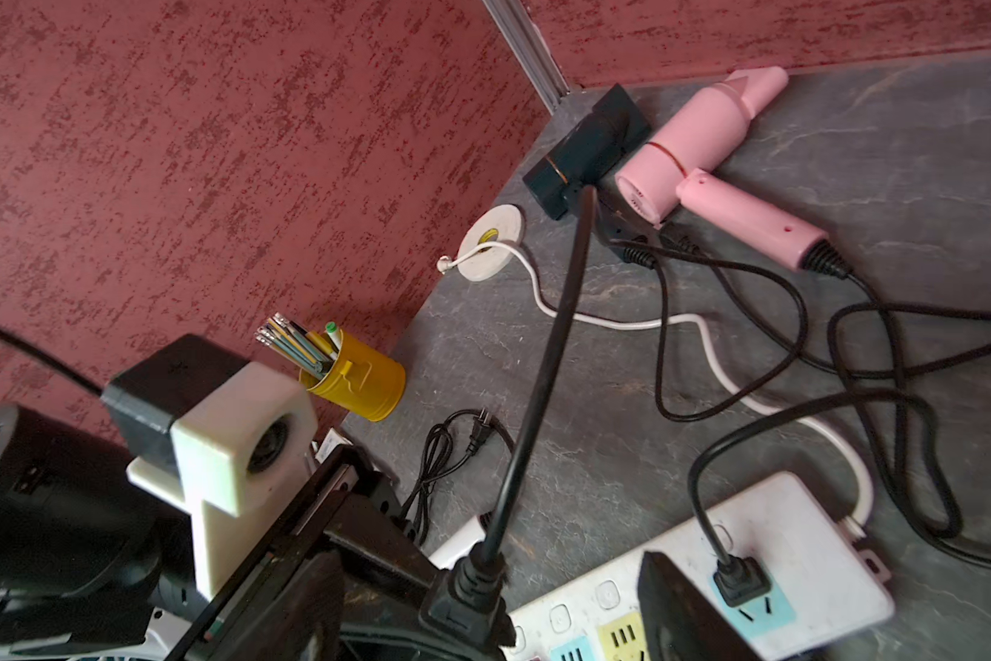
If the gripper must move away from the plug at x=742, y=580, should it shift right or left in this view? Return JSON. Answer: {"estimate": "left"}
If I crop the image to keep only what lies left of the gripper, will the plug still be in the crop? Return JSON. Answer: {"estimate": "no"}
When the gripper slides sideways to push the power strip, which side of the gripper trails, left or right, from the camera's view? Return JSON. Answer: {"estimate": "left"}
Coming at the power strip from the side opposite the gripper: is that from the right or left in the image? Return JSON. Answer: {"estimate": "right"}
